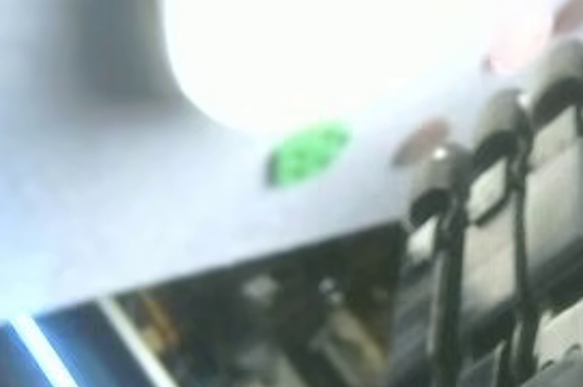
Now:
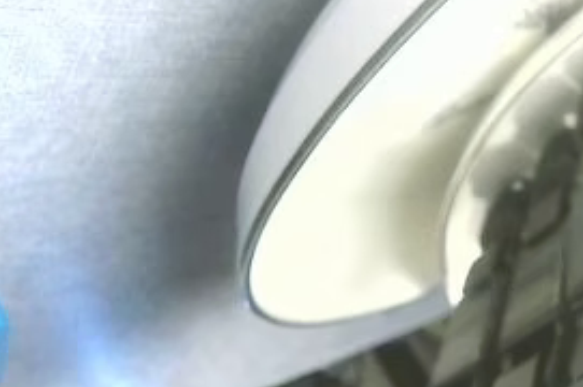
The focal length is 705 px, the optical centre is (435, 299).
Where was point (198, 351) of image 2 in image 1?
[99, 177]
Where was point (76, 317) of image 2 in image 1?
[6, 80]
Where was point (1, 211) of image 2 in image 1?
out of view
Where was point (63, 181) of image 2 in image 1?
out of view
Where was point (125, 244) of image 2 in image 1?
out of view
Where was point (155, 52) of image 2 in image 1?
out of view
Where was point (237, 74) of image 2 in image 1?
out of view
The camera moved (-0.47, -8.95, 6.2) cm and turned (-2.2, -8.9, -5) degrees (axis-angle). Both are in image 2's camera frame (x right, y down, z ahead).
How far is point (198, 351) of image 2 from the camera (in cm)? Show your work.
Same point in image 1: (99, 177)
Lens distortion: small
Corrected for the turn = (99, 177) rotated by (2.2, 8.9, 5) degrees = (235, 134)
Parallax in y = 134 − 351 = -217 px
Pixels from centre = 134 − 299 = -165 px
Depth = (focal length × move down − pixels from centre × move ahead) ÷ parallax = (705 × (-8.95) − (-165) × 6.2) ÷ (-217) = (-6309.75 − (-1023)) ÷ (-217) = -5286.75 ÷ (-217) = 24.4 cm
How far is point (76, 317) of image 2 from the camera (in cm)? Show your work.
Same point in image 1: (6, 80)
Lens distortion: small
Corrected for the turn = (6, 80) rotated by (2.2, 8.9, 5) degrees = (159, 38)
Parallax in y = 38 − 317 = -279 px
Pixels from centre = 38 − 299 = -261 px
Depth = (focal length × move down − pixels from centre × move ahead) ÷ parallax = (705 × (-8.95) − (-261) × 6.2) ÷ (-279) = (-6309.75 − (-1618.2)) ÷ (-279) = -4691.55 ÷ (-279) = 16.8 cm
